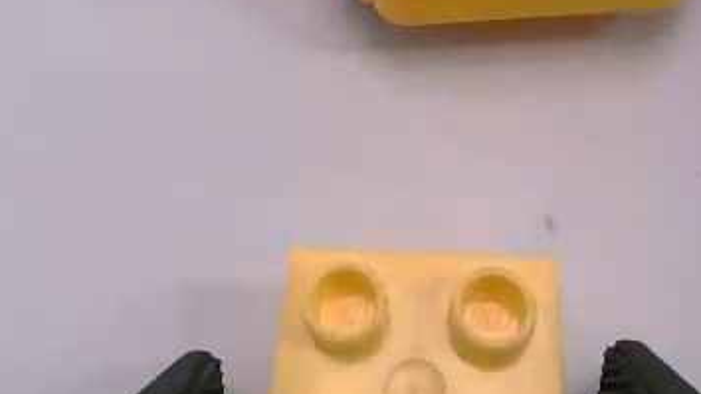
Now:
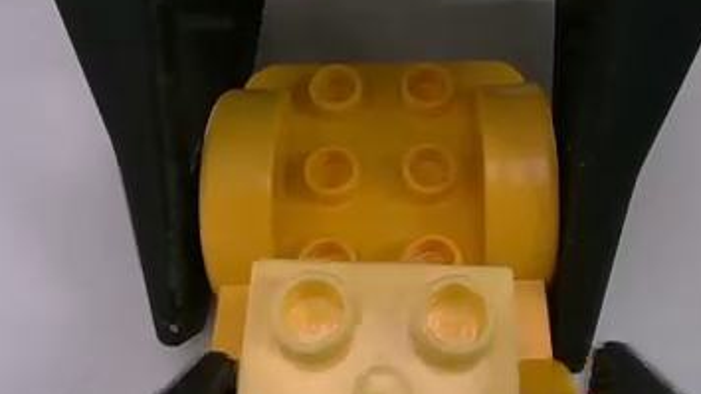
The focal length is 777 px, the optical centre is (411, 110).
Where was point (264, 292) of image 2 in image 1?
moved
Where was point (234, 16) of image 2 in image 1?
moved
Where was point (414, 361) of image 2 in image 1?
moved
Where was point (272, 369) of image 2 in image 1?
moved
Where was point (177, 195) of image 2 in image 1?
moved
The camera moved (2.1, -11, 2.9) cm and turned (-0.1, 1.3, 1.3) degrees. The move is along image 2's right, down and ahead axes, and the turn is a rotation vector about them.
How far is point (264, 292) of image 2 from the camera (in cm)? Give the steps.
In image 1: it moved, so can't triangulate
Estimated depth ≈ 9.4 cm
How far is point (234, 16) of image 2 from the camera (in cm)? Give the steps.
In image 1: it moved, so can't triangulate
Estimated depth ≈ 14.2 cm
